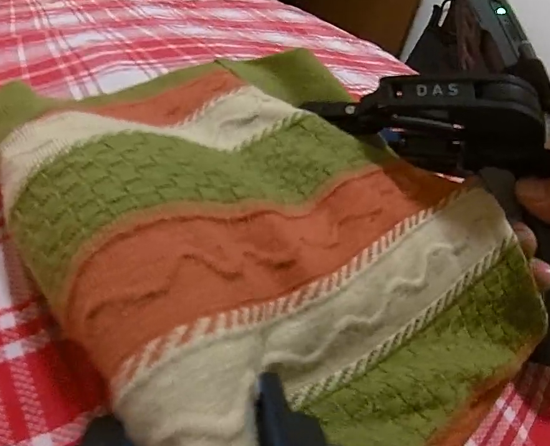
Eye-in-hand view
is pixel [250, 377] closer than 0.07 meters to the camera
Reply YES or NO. NO
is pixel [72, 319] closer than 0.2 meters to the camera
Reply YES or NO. YES
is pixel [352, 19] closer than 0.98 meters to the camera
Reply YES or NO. NO
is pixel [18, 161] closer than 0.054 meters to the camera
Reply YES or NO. NO
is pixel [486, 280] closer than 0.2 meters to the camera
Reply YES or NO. YES
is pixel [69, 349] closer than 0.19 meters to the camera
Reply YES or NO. YES
